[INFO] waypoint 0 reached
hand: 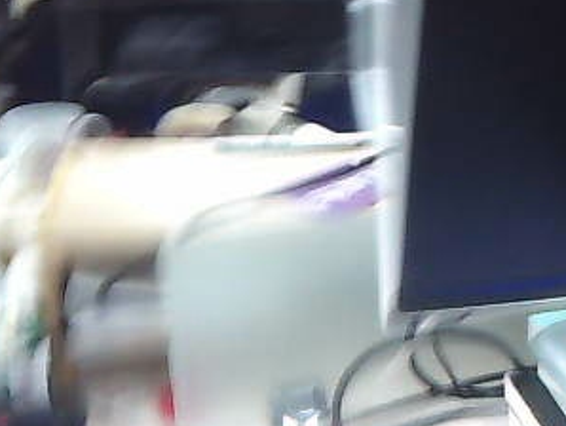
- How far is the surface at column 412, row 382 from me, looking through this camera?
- I'd estimate 637 mm.
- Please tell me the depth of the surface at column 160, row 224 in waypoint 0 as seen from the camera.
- 639 mm, roughly.
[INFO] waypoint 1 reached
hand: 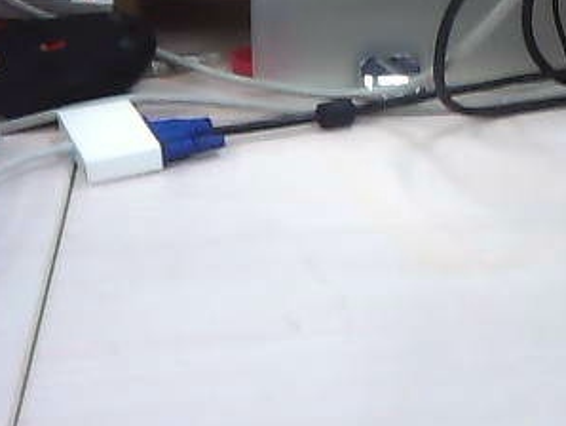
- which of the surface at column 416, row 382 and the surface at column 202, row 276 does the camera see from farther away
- I think the surface at column 202, row 276.
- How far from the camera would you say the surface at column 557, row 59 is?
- Around 540 mm.
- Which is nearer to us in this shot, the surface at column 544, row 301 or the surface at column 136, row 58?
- Should be the surface at column 544, row 301.
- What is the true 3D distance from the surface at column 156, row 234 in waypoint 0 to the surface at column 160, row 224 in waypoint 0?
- That's roughly 9 mm.
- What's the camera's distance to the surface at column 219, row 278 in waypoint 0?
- 580 mm, roughly.
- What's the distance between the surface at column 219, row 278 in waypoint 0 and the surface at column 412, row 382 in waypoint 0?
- Roughly 171 mm in a straight line.
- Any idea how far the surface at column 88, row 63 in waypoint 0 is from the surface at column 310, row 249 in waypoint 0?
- Straight line: 515 mm.
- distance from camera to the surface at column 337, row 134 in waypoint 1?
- I'd estimate 499 mm.
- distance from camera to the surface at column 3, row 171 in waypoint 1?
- About 453 mm.
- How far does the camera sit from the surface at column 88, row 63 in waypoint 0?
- The surface at column 88, row 63 in waypoint 0 sits about 996 mm away.
